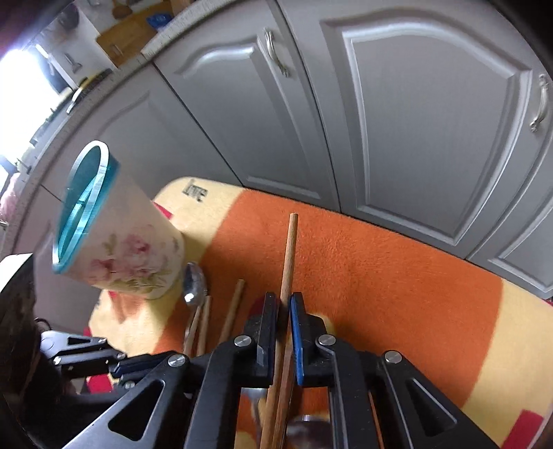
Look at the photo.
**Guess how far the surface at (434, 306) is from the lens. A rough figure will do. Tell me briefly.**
Close to 0.11 meters.

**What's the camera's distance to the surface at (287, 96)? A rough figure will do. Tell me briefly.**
Roughly 0.36 meters from the viewpoint.

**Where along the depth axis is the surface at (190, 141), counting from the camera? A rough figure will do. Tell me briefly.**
Roughly 0.62 meters.

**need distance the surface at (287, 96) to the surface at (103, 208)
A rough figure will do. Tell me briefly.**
About 0.40 meters.

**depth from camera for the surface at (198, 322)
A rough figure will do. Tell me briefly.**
That's 0.17 meters.

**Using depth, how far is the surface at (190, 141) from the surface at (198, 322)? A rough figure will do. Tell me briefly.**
Roughly 0.66 meters in a straight line.

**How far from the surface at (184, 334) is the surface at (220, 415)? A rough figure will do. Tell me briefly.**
Straight line: 0.15 meters.

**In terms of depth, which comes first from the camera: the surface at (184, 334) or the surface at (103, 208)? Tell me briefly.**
The surface at (103, 208), by the look of it.

